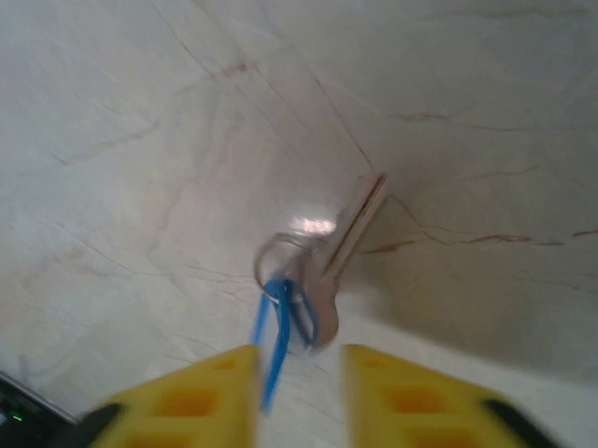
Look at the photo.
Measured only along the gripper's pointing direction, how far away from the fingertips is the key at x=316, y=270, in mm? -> approximately 18 millimetres
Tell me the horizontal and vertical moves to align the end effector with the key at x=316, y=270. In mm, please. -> right 4 millimetres, up 16 millimetres
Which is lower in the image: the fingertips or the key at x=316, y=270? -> the fingertips
